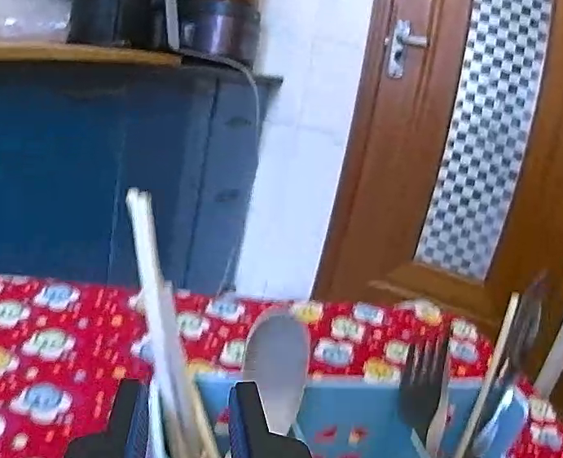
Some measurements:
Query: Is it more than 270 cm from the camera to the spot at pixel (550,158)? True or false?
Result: False.
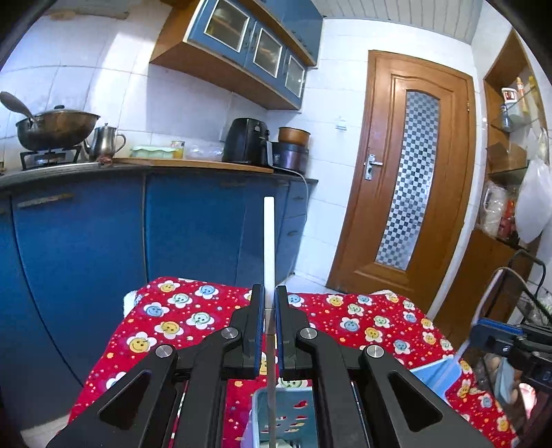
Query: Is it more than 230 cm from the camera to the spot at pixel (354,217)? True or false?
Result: False.
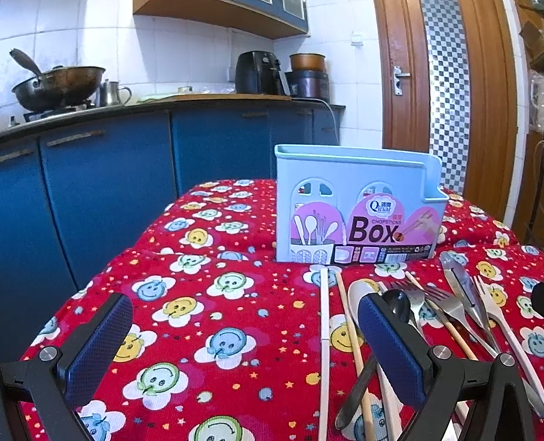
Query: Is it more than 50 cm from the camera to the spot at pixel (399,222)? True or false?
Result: False.
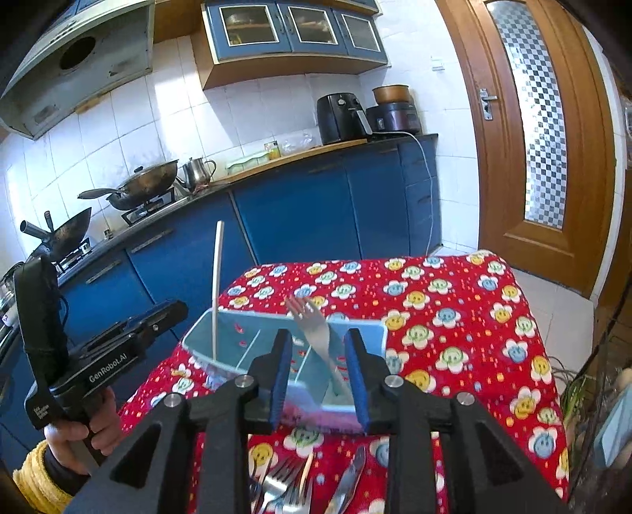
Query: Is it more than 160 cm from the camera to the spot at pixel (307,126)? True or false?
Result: False.
